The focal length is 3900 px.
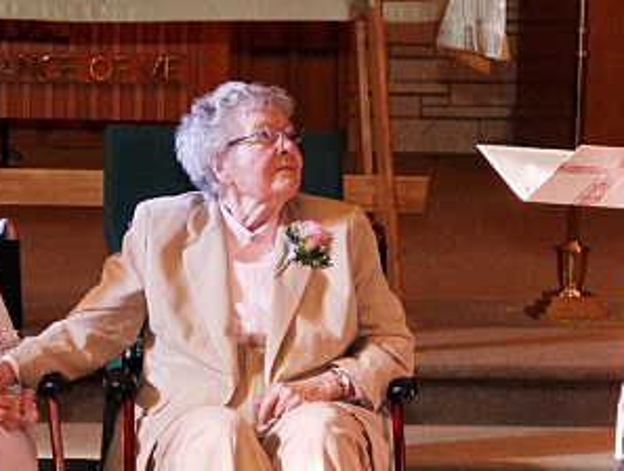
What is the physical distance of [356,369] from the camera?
22.7 feet

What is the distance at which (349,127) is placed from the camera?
18271 mm

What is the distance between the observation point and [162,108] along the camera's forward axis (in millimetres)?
11725

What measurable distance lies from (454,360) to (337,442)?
2668mm

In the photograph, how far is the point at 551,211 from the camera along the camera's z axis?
15.2 m

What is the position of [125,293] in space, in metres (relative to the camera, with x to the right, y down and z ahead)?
(-0.34, 0.11, 7.16)

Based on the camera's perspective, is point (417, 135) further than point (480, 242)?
Yes

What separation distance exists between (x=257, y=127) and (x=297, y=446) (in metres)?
0.77

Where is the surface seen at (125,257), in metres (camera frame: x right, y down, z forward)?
(-0.35, 0.04, 7.21)

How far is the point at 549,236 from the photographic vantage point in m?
13.7

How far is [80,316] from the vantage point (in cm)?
707

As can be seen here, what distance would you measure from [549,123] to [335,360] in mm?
10571

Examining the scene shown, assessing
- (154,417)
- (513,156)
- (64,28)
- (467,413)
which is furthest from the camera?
(64,28)

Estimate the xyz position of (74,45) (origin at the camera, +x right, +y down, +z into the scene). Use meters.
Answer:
(-0.70, -0.56, 11.54)

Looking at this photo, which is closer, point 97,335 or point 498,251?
point 97,335

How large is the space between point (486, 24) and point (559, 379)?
1.28 m

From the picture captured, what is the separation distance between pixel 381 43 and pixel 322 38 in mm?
8416

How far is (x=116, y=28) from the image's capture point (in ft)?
37.9

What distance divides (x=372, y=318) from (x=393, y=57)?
443 inches

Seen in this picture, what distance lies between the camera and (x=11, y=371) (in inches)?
267

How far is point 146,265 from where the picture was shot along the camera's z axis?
713cm

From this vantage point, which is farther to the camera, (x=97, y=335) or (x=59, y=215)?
(x=59, y=215)

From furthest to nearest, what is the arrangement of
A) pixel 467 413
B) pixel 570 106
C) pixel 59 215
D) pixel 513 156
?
pixel 570 106, pixel 59 215, pixel 467 413, pixel 513 156
